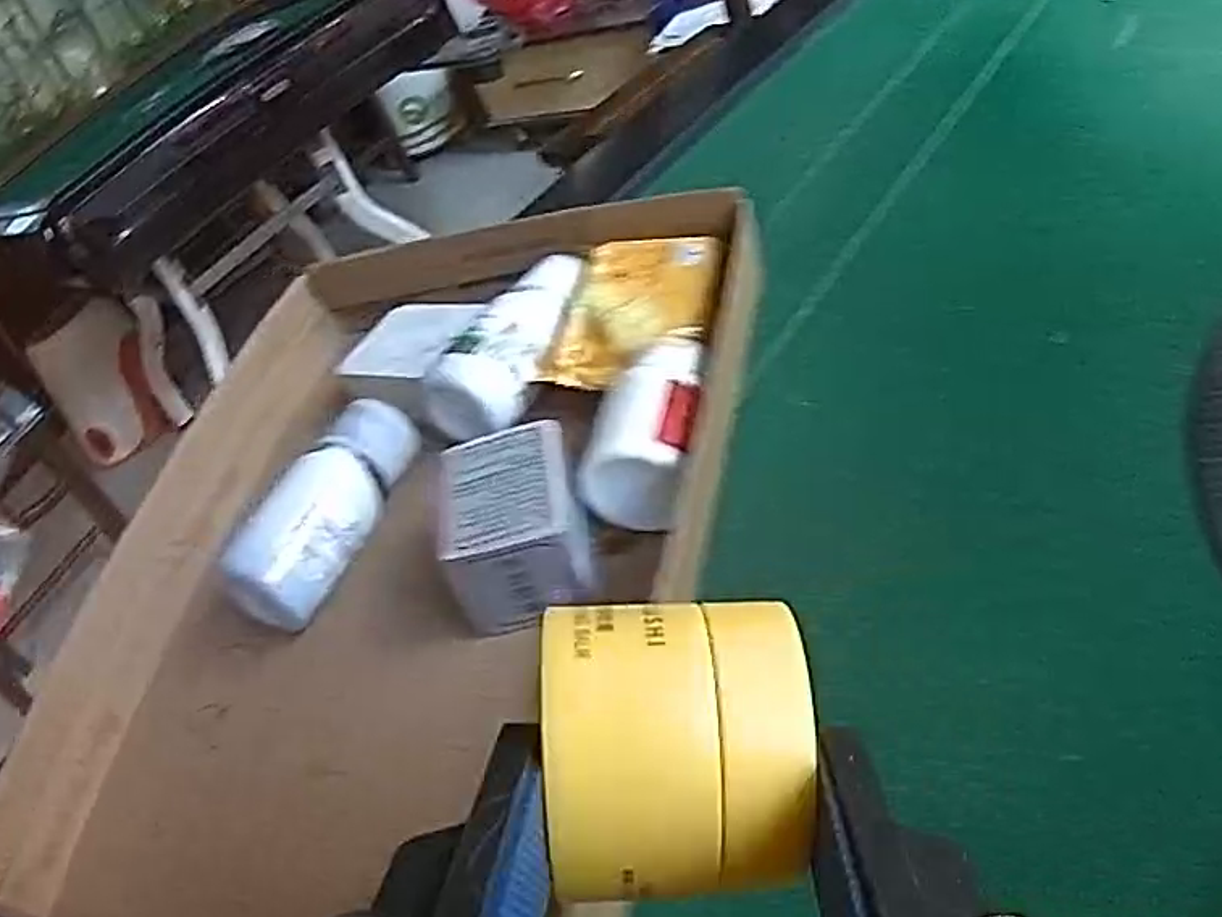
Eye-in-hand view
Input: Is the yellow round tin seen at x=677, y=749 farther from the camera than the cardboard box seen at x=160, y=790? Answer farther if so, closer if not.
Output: Closer
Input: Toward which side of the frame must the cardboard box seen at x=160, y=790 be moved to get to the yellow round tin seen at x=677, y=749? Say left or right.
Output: Right
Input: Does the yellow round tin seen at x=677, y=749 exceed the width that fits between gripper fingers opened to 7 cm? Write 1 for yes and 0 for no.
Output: 0
